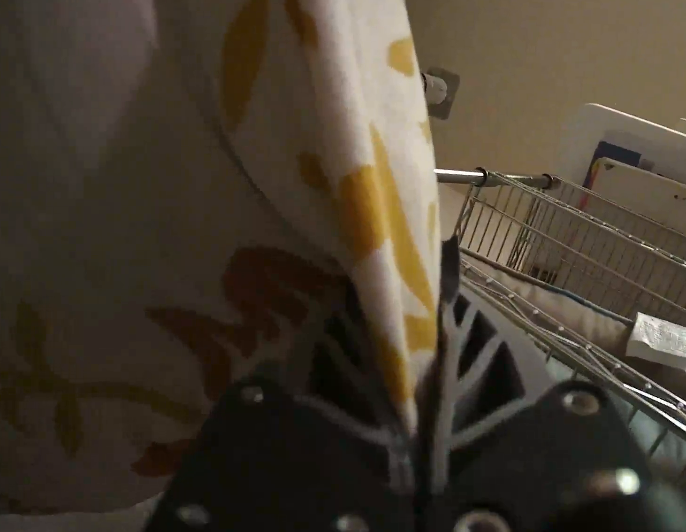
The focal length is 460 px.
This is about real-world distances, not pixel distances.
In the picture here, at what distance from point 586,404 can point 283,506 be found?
1.90 inches

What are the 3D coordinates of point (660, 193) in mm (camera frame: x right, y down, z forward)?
(568, -115, 724)

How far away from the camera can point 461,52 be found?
2.432 metres

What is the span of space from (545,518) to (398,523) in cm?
1.8

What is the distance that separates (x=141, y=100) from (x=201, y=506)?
86 mm

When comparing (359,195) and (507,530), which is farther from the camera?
(359,195)

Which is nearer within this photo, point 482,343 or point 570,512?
point 570,512

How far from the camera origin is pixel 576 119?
2.898 ft

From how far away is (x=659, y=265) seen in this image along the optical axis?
70.7 cm

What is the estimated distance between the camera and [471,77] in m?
2.401

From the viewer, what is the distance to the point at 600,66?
1.822 m

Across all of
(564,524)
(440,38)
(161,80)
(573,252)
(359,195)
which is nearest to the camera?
(564,524)

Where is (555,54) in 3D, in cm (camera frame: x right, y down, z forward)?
(103.7, -102.8, 199.1)

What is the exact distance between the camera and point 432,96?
8.390 ft

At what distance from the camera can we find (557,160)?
92.8 centimetres

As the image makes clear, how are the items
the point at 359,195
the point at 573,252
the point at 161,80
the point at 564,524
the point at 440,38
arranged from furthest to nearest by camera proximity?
the point at 440,38 > the point at 573,252 > the point at 161,80 > the point at 359,195 > the point at 564,524

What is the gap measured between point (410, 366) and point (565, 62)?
2.372 meters

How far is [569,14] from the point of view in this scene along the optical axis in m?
1.902

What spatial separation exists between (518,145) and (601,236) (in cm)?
159.2

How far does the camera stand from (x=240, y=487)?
6.5 centimetres

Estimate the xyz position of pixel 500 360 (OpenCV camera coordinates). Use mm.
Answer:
(30, 19, 87)

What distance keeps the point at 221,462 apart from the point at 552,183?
3.015 feet

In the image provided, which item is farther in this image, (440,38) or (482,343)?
(440,38)
